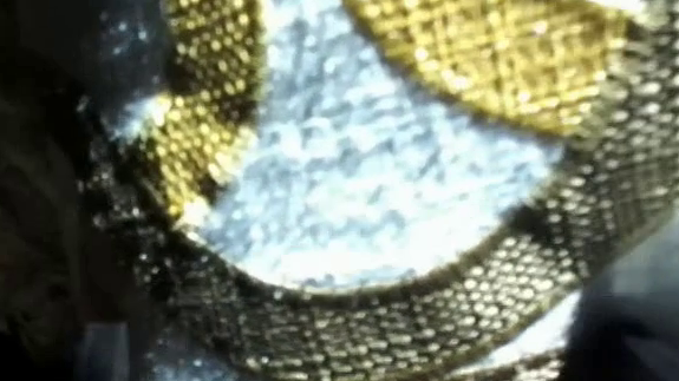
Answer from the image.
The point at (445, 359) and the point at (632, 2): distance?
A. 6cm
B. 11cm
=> A
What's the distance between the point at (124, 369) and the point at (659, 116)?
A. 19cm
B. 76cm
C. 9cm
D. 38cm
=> C
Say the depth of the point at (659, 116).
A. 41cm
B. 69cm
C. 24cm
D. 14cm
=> D
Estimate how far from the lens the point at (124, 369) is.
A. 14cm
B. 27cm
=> A
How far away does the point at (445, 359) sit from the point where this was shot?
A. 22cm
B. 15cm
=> B
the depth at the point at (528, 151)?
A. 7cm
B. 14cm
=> B
